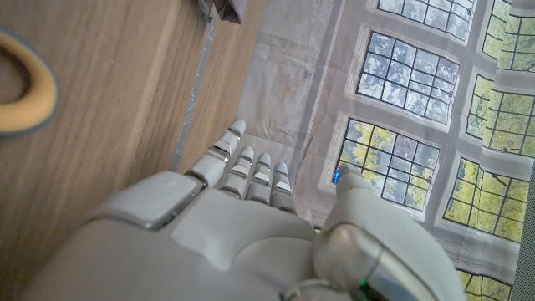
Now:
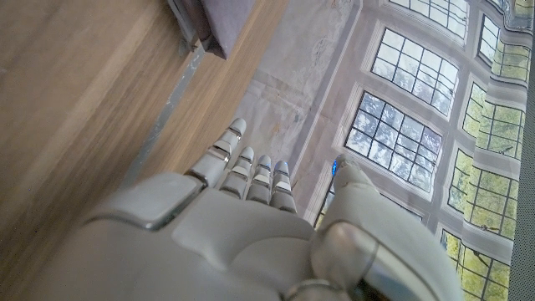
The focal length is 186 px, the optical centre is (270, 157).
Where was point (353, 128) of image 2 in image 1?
[363, 73]
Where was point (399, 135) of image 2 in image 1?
[413, 71]
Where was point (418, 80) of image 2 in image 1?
[430, 7]
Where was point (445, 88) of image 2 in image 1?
[462, 9]
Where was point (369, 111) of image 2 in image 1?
[379, 52]
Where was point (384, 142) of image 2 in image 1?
[397, 81]
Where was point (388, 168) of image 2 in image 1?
[403, 106]
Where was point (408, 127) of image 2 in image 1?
[421, 61]
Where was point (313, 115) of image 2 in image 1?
[322, 68]
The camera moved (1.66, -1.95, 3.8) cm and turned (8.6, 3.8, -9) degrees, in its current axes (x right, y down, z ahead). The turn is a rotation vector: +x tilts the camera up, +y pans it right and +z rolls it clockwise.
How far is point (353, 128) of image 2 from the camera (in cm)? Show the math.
Same point in image 1: (363, 73)
Lens distortion: small, but non-square pixels can throw off triangulation
Estimated depth ≈ 49.0 cm
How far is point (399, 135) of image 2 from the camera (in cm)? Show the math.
Same point in image 1: (413, 71)
Lens distortion: small, but non-square pixels can throw off triangulation
Estimated depth ≈ 50.6 cm
